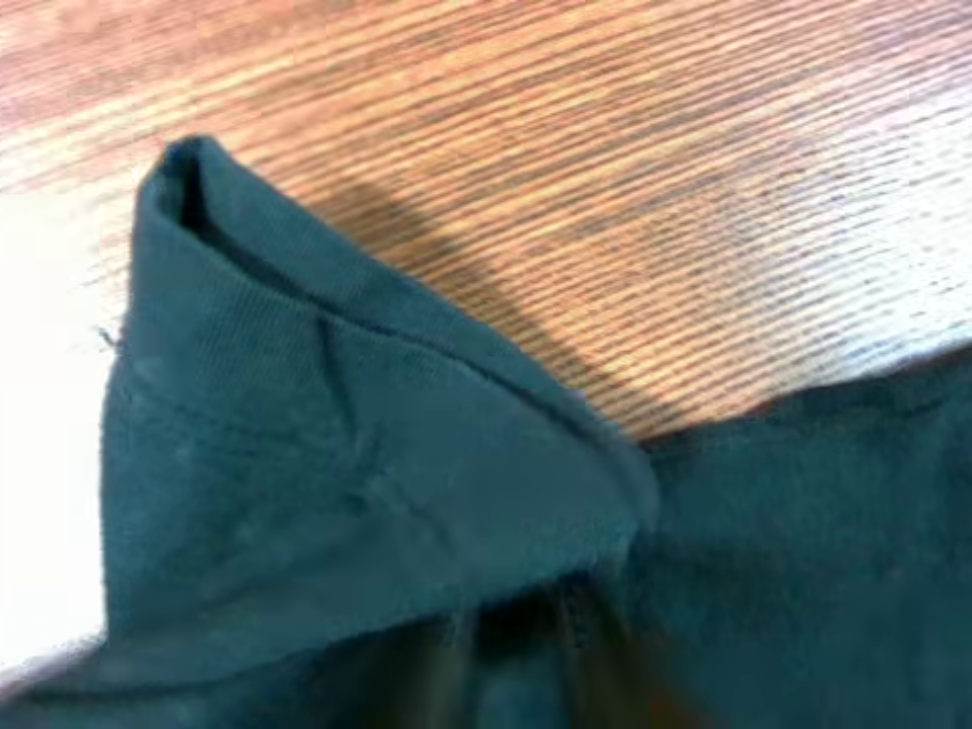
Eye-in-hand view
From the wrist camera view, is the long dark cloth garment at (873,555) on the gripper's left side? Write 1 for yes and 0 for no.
0
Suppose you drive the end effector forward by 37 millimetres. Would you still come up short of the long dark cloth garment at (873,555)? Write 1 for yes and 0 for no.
0
